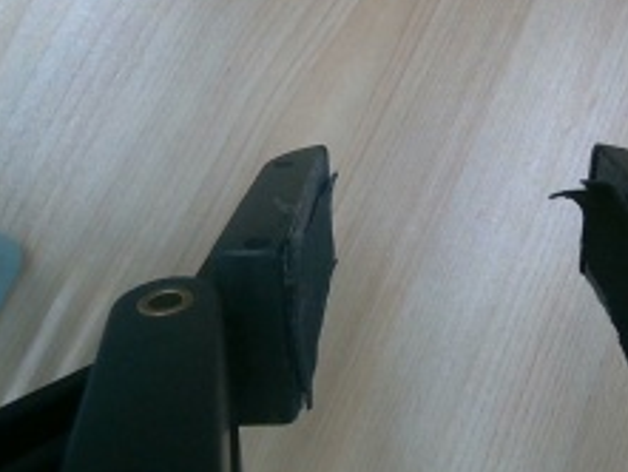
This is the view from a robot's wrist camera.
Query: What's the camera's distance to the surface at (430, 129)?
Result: 17.9 centimeters
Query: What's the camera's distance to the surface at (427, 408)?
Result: 17.2 centimeters
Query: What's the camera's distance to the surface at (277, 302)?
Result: 8.2 centimeters
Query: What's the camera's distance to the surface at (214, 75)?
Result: 17.7 centimeters
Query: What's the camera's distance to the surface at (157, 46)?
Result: 17.7 centimeters
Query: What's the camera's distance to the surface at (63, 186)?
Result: 17.3 centimeters
